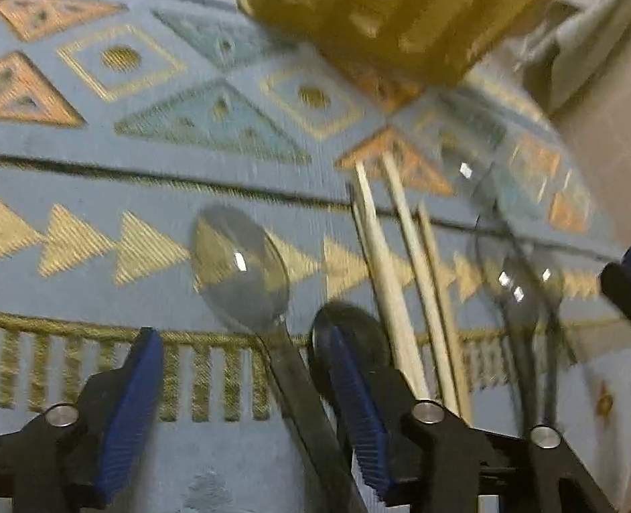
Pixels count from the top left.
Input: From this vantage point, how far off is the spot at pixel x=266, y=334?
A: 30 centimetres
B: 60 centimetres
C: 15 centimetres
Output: C: 15 centimetres
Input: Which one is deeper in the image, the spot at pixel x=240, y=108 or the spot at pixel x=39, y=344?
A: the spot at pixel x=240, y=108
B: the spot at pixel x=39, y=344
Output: A: the spot at pixel x=240, y=108
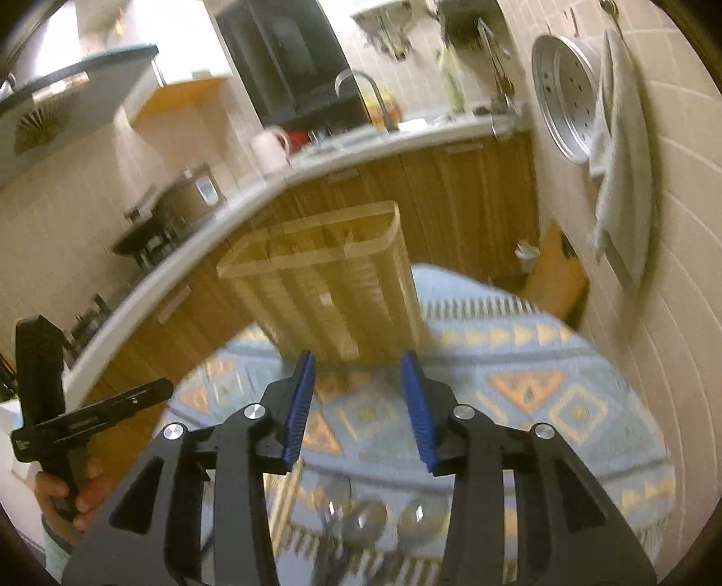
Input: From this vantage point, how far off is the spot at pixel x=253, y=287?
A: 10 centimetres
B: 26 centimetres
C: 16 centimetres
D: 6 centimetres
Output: B: 26 centimetres
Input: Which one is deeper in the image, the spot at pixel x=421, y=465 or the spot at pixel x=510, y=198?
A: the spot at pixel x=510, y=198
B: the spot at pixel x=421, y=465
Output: A: the spot at pixel x=510, y=198
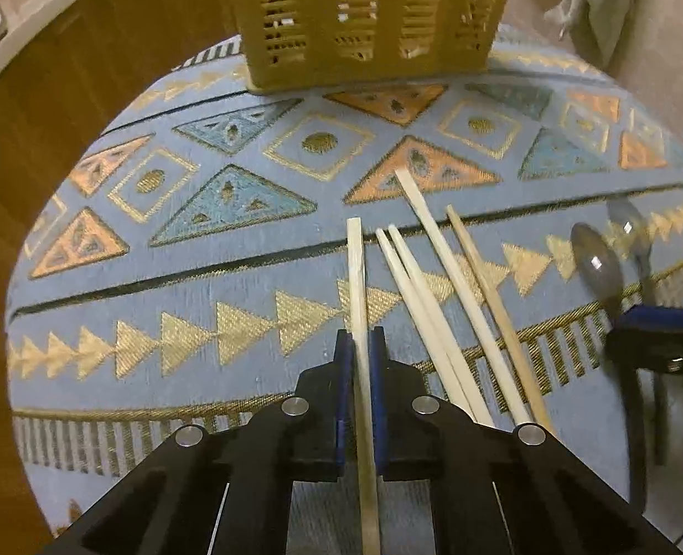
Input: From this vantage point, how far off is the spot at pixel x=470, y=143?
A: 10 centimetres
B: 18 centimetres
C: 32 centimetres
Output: B: 18 centimetres
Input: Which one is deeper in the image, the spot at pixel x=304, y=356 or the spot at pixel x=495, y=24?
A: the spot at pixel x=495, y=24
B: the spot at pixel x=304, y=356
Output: A: the spot at pixel x=495, y=24
